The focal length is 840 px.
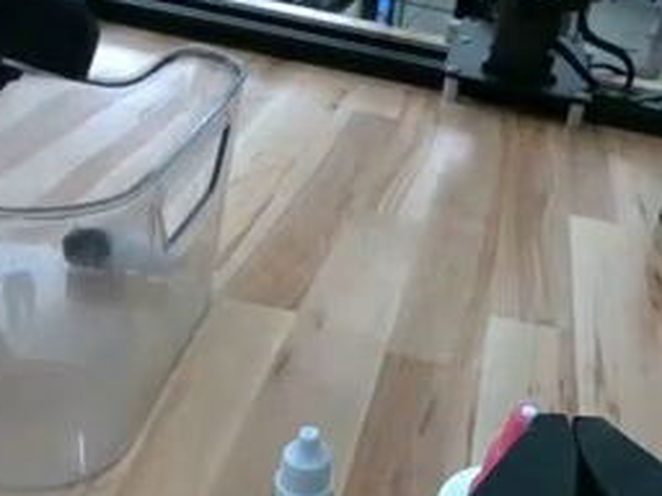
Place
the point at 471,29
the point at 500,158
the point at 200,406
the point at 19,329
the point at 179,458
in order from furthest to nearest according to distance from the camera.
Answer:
the point at 471,29, the point at 500,158, the point at 19,329, the point at 200,406, the point at 179,458

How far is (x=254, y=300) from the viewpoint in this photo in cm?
40.8

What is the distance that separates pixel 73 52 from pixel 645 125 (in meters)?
0.535

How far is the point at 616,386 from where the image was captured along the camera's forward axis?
1.209 ft

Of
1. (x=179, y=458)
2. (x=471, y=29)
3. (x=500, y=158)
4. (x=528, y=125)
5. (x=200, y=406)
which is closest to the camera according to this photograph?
(x=179, y=458)

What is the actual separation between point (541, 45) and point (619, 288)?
0.999 feet

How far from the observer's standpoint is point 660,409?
0.357 meters

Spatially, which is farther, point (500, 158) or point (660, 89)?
point (660, 89)

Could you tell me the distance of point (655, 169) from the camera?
0.627 m

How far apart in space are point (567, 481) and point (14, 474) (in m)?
0.260

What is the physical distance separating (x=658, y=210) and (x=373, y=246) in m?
0.221

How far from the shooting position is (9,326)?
1.208 feet

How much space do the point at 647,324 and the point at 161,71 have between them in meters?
0.400

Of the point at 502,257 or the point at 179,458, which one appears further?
the point at 502,257

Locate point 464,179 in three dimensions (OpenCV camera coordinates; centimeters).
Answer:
(9.1, -4.6, 56.4)

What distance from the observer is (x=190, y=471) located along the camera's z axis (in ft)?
1.003

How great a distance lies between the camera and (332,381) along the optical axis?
0.358 m

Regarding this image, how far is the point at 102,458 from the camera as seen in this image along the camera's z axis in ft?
1.009

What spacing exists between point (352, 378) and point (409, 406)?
29 mm

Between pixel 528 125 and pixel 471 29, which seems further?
pixel 471 29

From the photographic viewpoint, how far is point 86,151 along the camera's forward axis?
1.758 feet

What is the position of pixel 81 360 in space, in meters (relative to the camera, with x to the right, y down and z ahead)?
(-0.095, 0.045, 0.352)

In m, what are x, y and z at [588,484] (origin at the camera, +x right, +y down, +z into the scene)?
(0.026, 0.024, 0.080)
